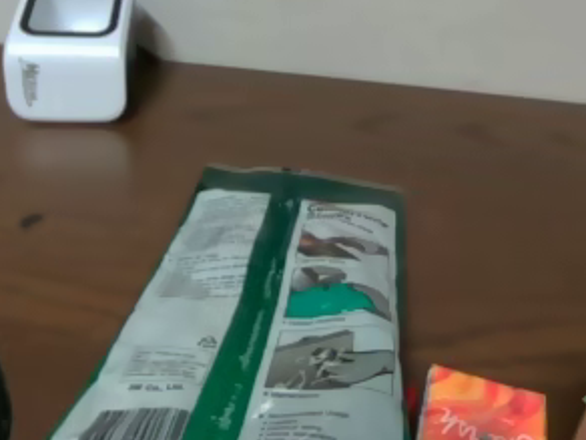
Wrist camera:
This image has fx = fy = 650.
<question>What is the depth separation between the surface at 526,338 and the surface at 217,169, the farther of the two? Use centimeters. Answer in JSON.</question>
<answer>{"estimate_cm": 12.1}</answer>
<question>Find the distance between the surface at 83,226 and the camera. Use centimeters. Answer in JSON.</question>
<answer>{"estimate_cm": 40.7}</answer>
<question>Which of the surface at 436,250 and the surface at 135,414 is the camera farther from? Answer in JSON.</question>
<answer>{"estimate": "surface at 436,250"}</answer>
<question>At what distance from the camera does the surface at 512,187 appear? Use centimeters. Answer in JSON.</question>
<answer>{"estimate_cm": 46.9}</answer>
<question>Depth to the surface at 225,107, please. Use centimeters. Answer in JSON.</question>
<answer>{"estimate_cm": 54.7}</answer>
